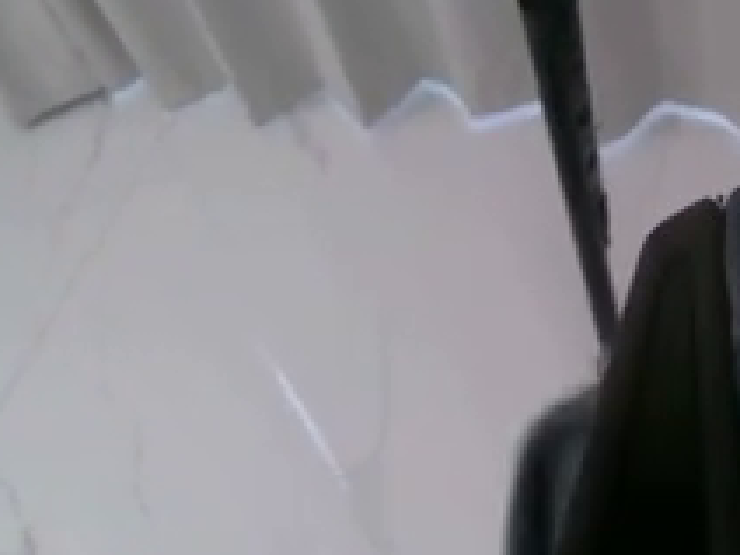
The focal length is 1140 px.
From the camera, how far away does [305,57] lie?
1774 millimetres

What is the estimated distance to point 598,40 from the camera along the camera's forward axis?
152.4 cm

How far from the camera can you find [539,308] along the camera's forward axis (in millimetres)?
1500

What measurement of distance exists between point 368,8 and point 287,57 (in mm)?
174

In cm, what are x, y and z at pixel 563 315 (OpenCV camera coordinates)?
(25.7, 5.1, 147.9)

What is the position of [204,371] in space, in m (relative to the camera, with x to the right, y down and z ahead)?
(-0.205, 0.124, 1.583)

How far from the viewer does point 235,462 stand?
4.888ft

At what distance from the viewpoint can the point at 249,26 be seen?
172.5 cm

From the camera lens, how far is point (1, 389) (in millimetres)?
1658

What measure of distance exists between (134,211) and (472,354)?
0.59 m

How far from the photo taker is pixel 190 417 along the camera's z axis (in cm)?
154.8

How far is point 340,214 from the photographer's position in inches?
66.50

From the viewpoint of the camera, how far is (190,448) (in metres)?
1.52

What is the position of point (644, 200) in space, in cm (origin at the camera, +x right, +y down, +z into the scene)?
(38.5, -10.7, 155.5)
